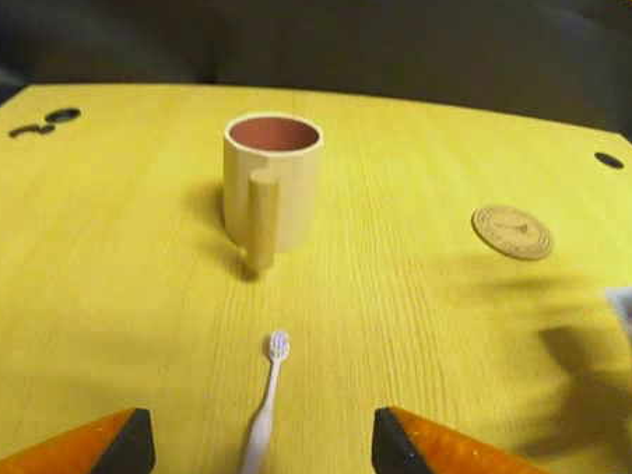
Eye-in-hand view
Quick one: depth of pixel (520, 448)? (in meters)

0.230 meters

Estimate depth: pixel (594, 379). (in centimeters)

27.8 centimeters

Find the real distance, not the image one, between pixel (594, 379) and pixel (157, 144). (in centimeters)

50.7 centimeters

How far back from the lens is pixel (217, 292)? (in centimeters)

31.6 centimeters

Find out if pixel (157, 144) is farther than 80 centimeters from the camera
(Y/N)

N

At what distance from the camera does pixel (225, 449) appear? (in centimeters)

21.7 centimeters

